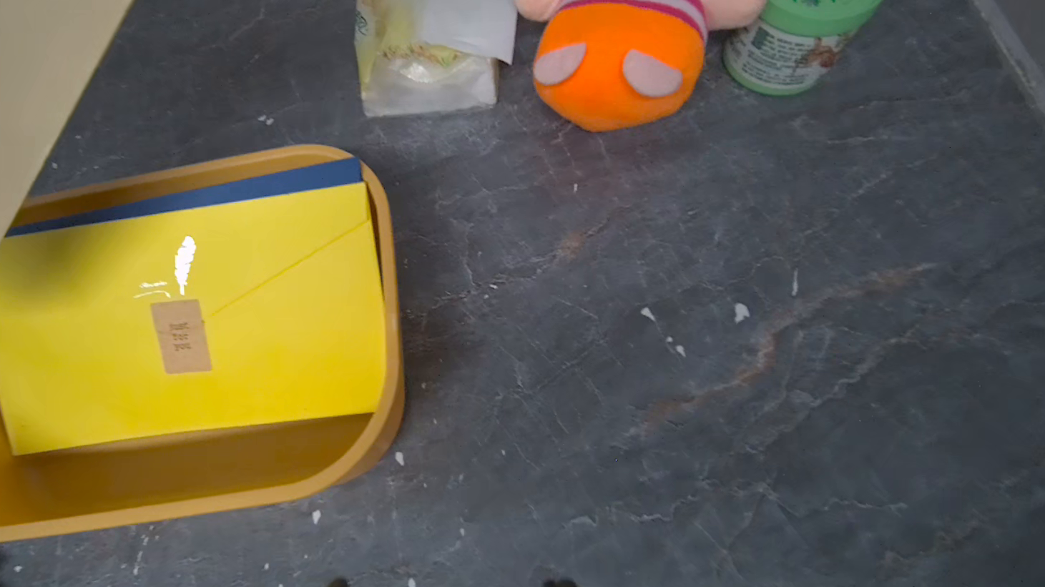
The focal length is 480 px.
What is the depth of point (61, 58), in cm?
14.3
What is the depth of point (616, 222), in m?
0.28
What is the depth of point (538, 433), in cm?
24.9
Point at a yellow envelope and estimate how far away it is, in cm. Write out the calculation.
Pixel: (116, 362)
Edges: (163, 213), (196, 429)
Span in the image = sqrt((196 - 163)^2 + (429 - 213)^2) = 219 px
Physical span: about 10.4 cm
Distance from the camera = focal length * physical span / span in the image = 480 * 10.4 / 219 = 22.8 cm
